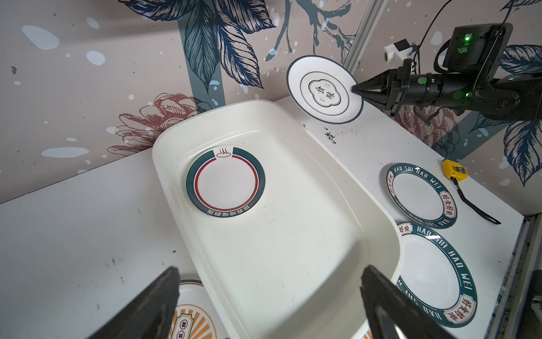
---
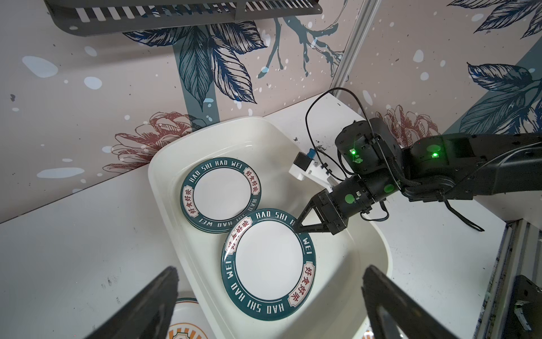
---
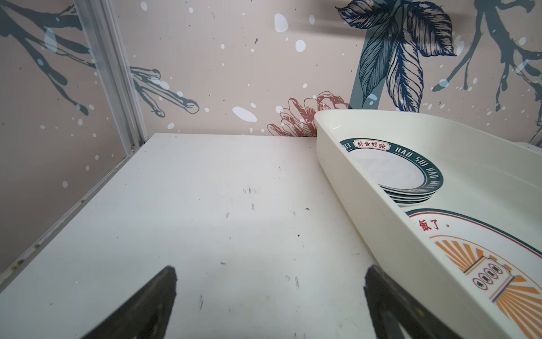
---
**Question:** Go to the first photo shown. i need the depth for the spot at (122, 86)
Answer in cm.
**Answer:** Estimated at 38.1 centimetres.

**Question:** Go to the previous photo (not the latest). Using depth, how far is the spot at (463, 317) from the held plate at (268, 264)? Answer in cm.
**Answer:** About 41.1 centimetres.

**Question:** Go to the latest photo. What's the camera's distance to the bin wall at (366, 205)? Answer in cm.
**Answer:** Roughly 21.3 centimetres.

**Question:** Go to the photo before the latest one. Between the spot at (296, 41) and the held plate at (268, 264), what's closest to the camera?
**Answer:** The held plate at (268, 264) is closest.

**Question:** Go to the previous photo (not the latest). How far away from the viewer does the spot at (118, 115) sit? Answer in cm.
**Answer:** The camera is 40.0 centimetres from the spot at (118, 115).

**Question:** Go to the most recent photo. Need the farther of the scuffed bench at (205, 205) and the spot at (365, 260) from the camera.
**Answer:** The scuffed bench at (205, 205) is further away.

